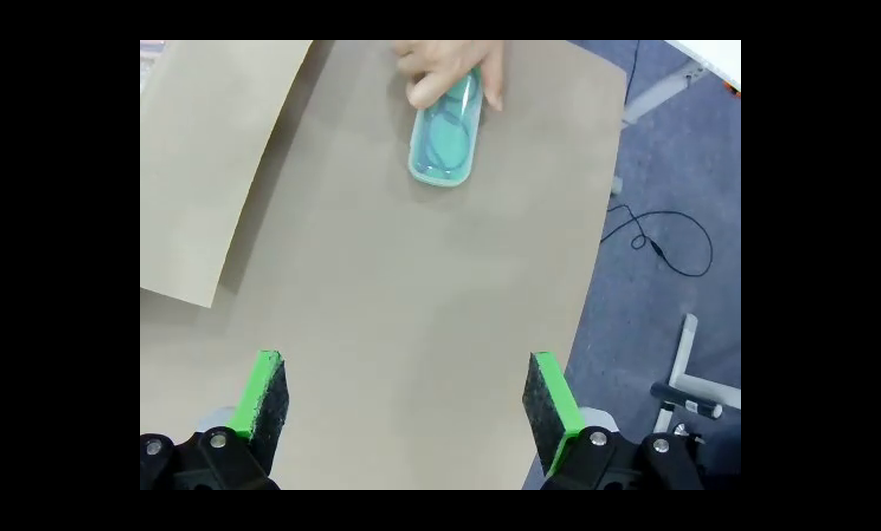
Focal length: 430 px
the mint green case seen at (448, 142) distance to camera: 16.1 in
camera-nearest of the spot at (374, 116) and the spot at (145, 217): the spot at (145, 217)
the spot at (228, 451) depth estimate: 3.3 in
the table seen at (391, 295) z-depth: 16.1 in
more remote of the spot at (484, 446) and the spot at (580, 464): the spot at (484, 446)
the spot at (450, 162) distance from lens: 16.0 in
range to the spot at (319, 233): 15.8 in
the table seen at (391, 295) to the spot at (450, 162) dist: 5.6 in
